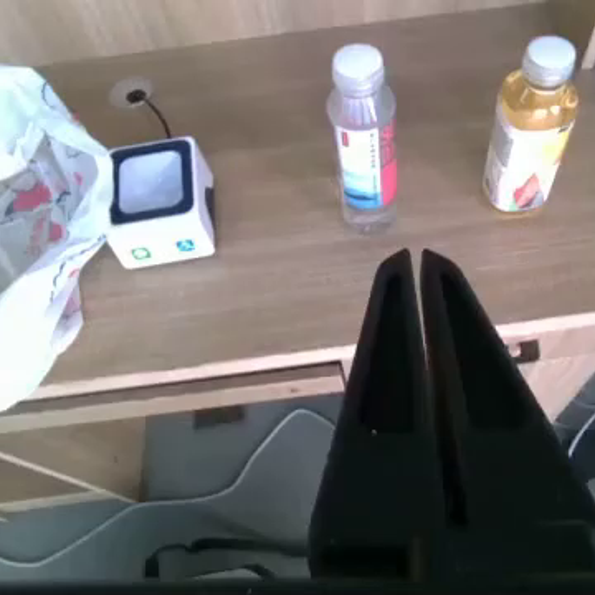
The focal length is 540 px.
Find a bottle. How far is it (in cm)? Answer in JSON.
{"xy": [361, 104], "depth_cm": 41.4}
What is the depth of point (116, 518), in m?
1.099
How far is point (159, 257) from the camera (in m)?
0.541
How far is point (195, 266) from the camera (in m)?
0.554
